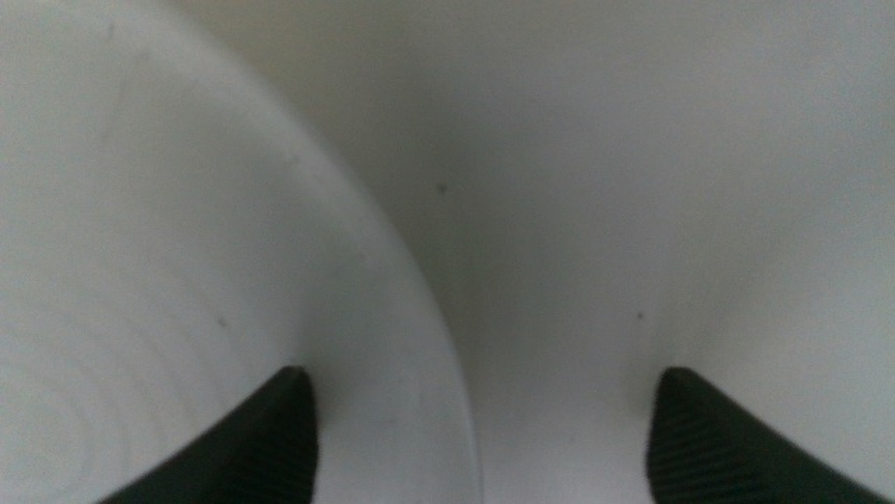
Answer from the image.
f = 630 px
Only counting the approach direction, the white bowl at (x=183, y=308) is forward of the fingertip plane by 0.4in.
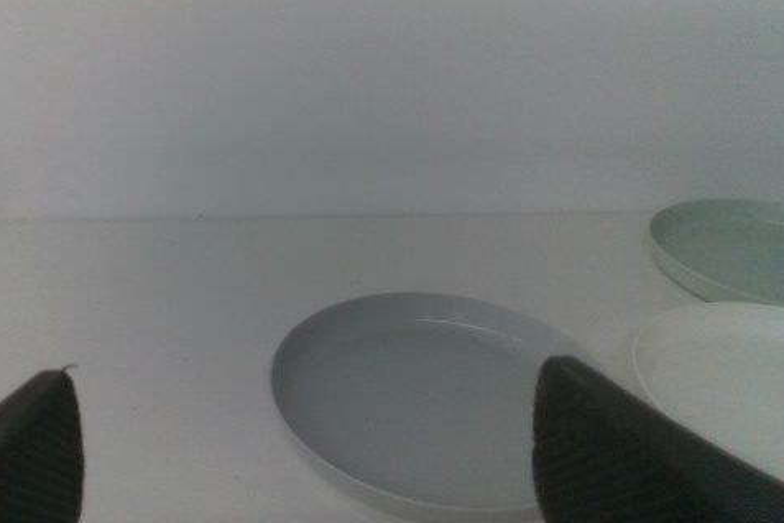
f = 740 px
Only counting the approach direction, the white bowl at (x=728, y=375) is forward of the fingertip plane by 10.4in.
